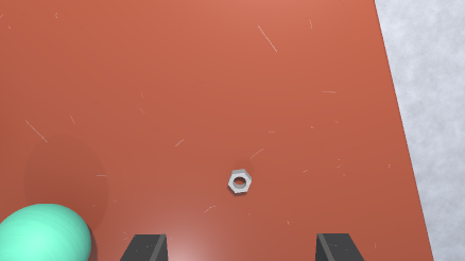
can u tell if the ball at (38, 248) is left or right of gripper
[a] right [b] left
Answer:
b
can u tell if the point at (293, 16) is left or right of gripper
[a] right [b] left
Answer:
a
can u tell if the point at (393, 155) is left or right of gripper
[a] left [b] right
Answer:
b
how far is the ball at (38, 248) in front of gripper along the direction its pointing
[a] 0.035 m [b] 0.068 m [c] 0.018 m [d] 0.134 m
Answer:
b
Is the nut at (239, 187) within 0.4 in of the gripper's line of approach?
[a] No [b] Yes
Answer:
a
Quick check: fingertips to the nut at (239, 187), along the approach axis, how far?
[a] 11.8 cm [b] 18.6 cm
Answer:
a
